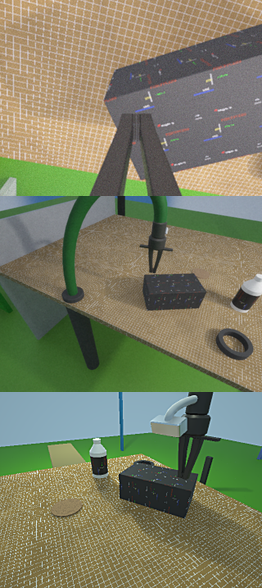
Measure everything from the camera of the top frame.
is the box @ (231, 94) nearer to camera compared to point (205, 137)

yes

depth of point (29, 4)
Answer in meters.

0.207 m

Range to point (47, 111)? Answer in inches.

11.4 in

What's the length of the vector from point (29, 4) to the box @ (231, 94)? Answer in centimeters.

26.5 cm

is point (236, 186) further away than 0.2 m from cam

yes

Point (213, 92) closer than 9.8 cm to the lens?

no

